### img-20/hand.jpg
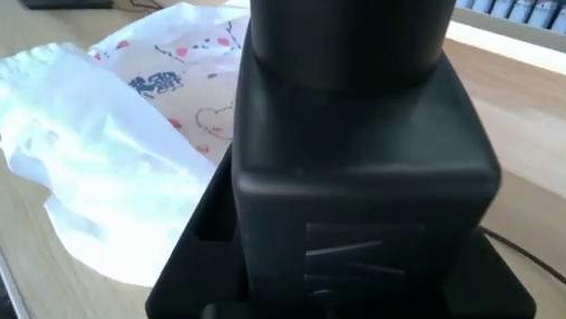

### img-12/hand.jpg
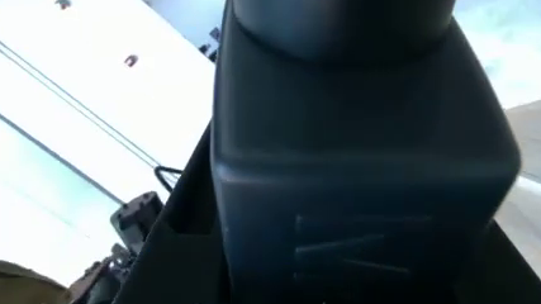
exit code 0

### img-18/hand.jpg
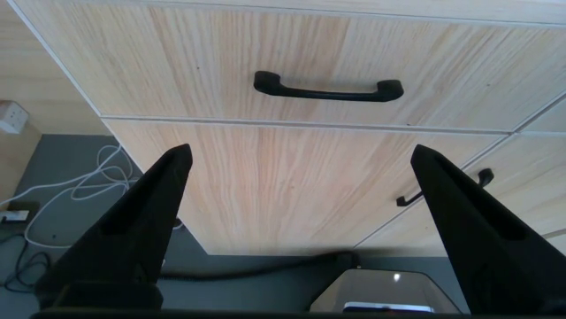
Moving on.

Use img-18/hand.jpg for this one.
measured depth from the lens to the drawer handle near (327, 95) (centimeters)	24.1
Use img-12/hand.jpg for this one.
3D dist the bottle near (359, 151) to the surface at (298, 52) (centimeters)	1.8
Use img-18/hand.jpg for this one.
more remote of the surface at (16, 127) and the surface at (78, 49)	surface at (16, 127)
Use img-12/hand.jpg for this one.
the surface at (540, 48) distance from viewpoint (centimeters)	25.8
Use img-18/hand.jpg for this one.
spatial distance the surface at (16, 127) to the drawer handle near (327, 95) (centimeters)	107.7
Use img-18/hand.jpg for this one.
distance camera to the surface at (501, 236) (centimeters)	8.6
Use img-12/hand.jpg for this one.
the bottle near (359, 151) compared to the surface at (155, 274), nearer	bottle near (359, 151)
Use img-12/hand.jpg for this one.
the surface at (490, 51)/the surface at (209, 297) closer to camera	surface at (209, 297)
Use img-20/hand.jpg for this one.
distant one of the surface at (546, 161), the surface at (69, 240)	surface at (546, 161)
